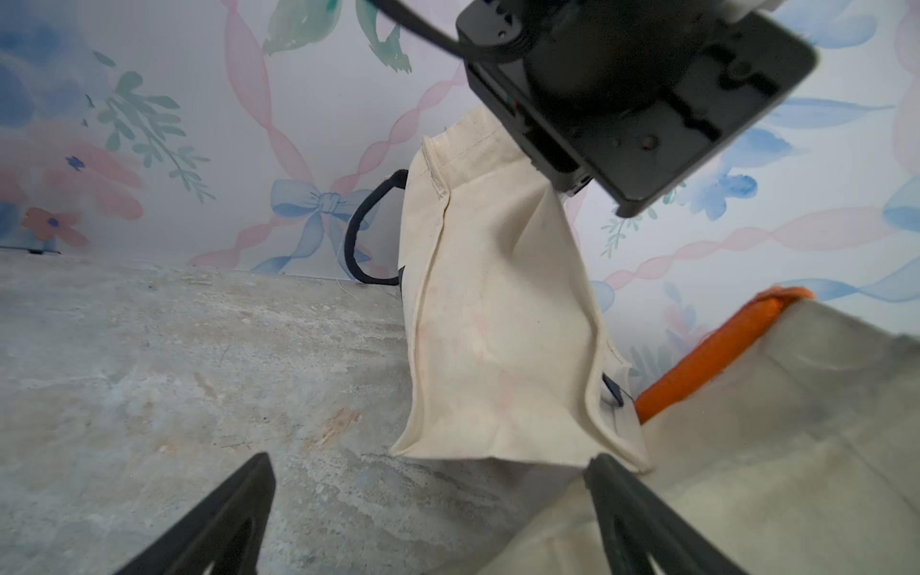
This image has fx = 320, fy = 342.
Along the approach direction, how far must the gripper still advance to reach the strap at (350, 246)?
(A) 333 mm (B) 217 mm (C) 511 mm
(A)

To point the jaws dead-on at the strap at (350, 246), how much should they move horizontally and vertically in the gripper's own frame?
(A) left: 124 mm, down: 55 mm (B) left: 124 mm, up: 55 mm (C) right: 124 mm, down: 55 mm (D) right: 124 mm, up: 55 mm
(A)

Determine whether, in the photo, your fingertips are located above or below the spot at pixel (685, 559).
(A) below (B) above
(B)

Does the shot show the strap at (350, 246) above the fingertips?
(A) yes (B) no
(A)

